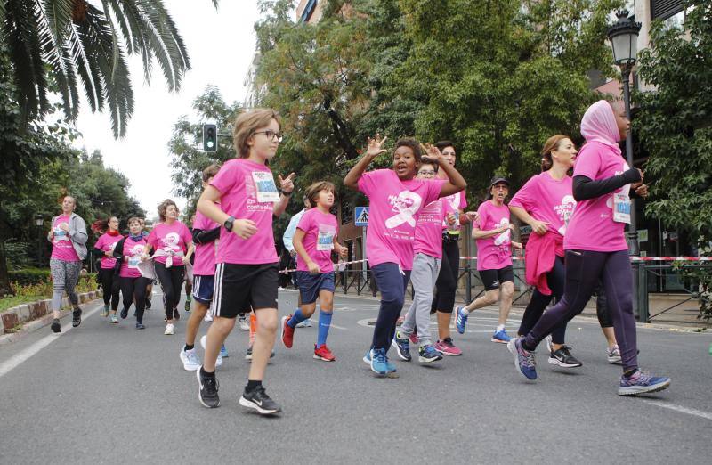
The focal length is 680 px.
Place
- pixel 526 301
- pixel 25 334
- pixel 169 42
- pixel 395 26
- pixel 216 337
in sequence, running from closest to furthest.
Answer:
pixel 216 337 → pixel 169 42 → pixel 25 334 → pixel 526 301 → pixel 395 26

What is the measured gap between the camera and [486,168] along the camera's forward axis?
17.2 meters

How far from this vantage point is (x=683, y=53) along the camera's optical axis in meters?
11.8

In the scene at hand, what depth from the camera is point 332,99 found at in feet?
80.8

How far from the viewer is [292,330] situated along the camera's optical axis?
683cm

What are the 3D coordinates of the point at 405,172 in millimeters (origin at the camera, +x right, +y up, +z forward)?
(393, 478, 5387)

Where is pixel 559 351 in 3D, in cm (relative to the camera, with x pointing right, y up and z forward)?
(172, -100, 571)

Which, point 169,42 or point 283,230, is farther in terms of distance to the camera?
point 283,230

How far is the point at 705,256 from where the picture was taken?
10391 mm

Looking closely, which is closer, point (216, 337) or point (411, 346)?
point (216, 337)

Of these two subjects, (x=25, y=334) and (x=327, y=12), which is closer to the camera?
(x=25, y=334)

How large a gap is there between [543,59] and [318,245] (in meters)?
10.2

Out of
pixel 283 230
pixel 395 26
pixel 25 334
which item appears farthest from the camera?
pixel 283 230

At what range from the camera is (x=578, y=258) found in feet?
15.1

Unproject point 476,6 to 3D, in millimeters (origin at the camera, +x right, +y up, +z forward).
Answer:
(2790, 5220, 15672)

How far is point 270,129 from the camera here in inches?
169

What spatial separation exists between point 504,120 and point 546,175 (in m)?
10.5

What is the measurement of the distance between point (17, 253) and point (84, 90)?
95.1 ft

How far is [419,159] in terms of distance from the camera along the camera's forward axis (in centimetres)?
544

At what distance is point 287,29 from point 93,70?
19025 mm

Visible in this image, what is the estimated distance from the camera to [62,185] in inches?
813

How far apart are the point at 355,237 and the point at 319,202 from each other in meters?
33.3

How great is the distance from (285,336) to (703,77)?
362 inches
